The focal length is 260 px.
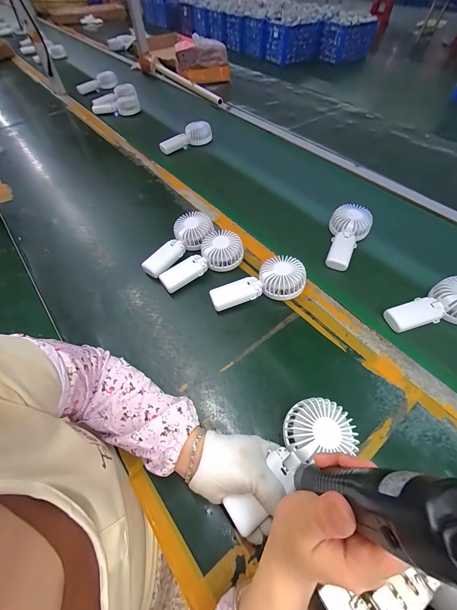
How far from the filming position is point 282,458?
0.30 m

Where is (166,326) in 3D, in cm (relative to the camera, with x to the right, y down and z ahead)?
(-11.2, 3.9, 46.5)

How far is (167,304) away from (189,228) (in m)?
0.17

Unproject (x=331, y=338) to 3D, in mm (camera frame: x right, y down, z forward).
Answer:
(180, 59, 445)

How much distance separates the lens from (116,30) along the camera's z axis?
1283mm

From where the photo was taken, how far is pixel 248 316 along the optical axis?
477 millimetres

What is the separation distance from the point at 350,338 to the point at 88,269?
542 millimetres

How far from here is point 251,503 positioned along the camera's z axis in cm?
28.2

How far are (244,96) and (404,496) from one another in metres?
1.32

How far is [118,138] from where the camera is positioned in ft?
2.91

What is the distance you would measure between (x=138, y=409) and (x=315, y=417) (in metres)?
0.22

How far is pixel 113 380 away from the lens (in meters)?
0.33

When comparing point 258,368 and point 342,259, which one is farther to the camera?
point 342,259

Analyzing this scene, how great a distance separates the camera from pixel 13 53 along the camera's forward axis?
1.26 metres

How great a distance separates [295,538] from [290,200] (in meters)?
0.71

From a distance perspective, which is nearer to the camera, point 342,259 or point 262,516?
point 262,516

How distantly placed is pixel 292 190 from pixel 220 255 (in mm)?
352

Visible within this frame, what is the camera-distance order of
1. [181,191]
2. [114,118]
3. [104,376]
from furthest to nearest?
[114,118] > [181,191] > [104,376]

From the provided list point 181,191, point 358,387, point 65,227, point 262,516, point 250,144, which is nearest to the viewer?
point 262,516

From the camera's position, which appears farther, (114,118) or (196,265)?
(114,118)

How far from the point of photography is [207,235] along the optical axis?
540 millimetres

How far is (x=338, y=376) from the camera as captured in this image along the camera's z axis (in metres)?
0.41

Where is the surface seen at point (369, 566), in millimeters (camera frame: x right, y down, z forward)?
(87, 161, 157)
